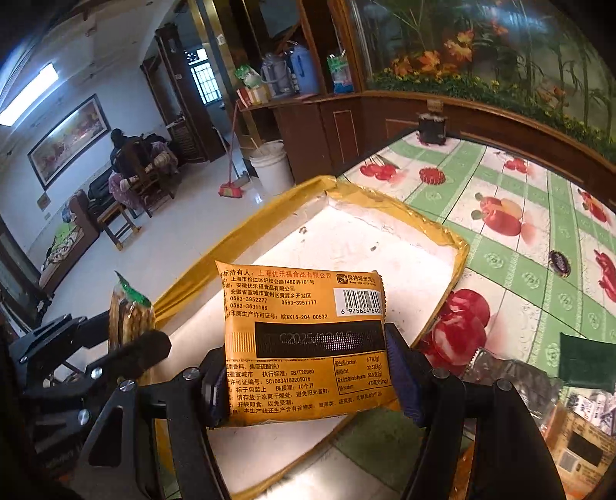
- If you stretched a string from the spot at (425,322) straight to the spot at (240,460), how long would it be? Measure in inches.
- 7in.
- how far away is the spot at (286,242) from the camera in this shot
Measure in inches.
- 10in.
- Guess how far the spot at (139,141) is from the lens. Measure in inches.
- 74in.
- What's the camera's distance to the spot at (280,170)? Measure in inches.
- 67in.
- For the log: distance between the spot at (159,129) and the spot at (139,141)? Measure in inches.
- 79in.
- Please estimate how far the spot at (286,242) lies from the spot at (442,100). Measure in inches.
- 42in.
